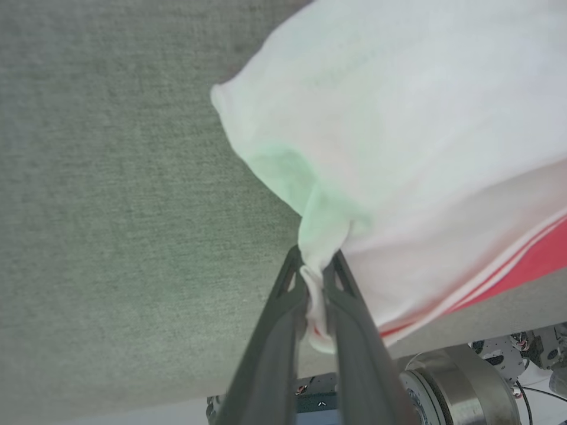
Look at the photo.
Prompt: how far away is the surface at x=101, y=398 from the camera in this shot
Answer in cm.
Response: ~15.9 centimetres

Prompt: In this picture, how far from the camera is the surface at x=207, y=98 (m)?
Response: ~0.106 metres

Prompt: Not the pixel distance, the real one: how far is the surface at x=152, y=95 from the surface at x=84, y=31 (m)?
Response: ~0.028 metres

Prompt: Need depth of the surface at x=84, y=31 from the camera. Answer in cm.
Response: ~9.9 centimetres

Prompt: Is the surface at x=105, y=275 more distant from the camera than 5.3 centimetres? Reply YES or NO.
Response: YES

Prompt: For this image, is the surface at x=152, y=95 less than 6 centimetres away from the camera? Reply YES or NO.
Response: NO

